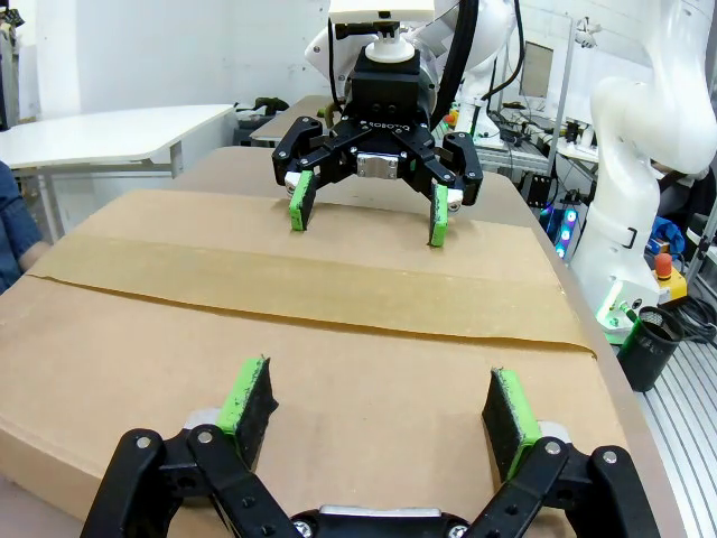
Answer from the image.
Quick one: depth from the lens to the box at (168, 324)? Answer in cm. 18.1 cm
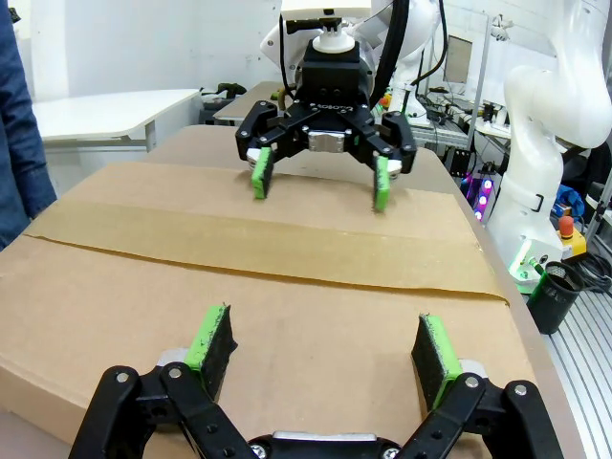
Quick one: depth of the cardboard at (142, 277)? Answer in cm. 17.9 cm
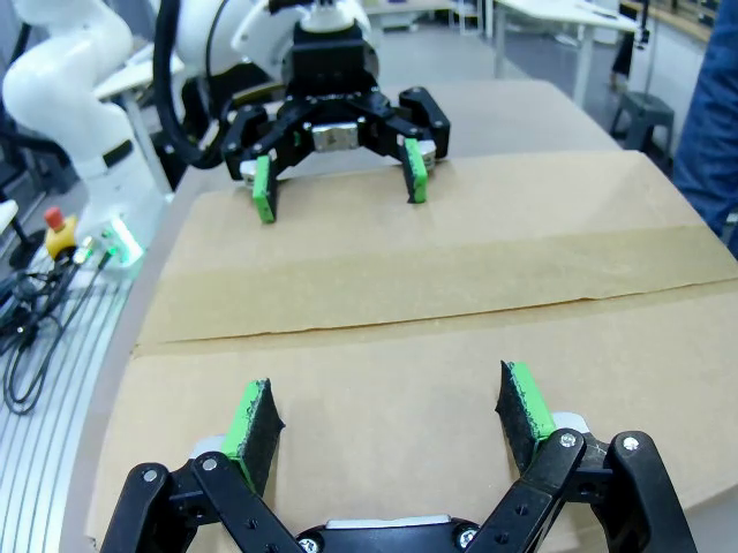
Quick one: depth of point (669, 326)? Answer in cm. 16.1 cm
